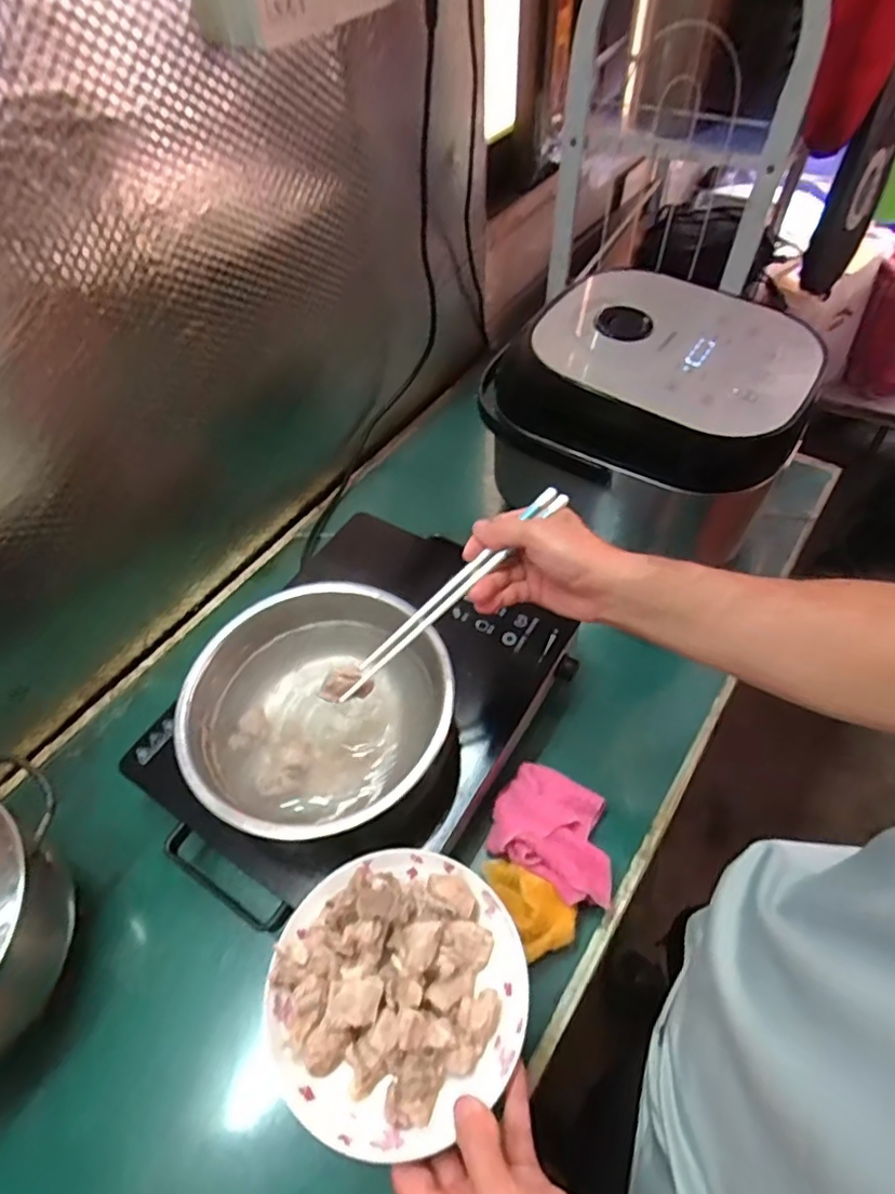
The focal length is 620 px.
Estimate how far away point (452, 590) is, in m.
0.500
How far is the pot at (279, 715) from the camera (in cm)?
56.6
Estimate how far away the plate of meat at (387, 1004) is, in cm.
42.6
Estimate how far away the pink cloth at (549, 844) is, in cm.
57.1
